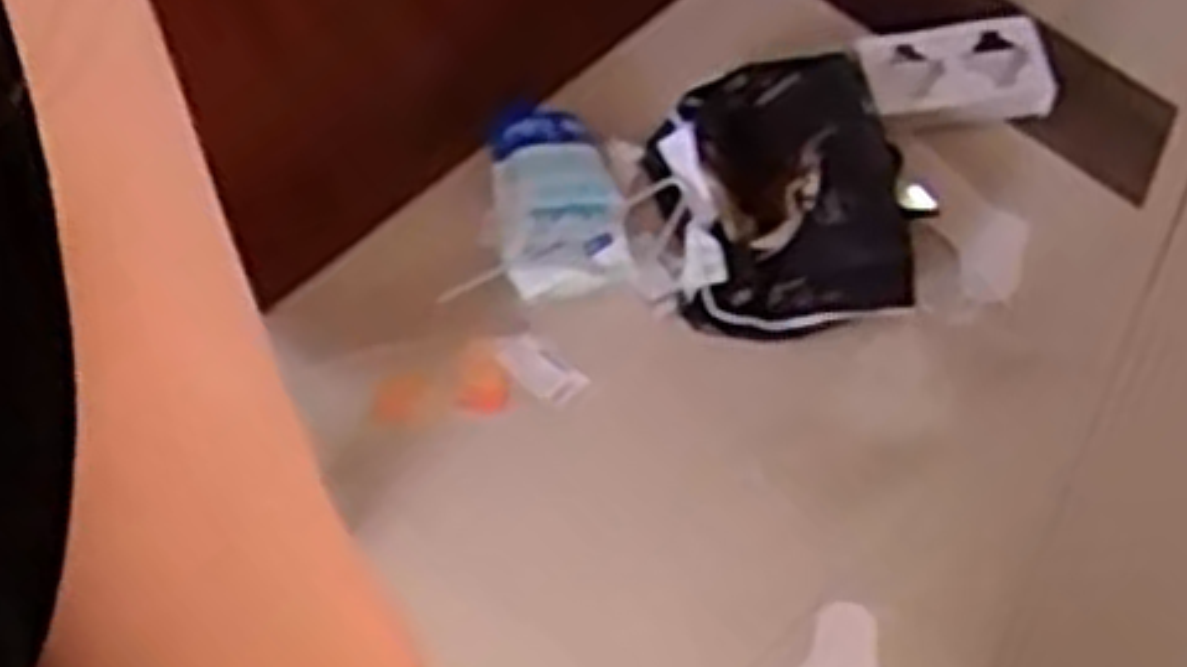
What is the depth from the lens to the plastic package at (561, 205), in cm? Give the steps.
Edge pixels: (552, 106), (552, 303)
Physical span parallel to the image plane ≈ 21.6 cm
Apparent span = 303 - 106 = 197 px
Focal length ≈ 1560 px
Depth = focal length * physical span / apparent span = 1560 * 21.6 / 197 = 171.0 cm
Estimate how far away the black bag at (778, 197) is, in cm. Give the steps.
Edge pixels: (744, 64), (816, 333)
Physical span parallel to the image plane ≈ 30.5 cm
Apparent span = sqrt((816 - 744)^2 + (333 - 64)^2) = 278 px
Depth = focal length * physical span / apparent span = 1560 * 30.5 / 278 = 171.2 cm
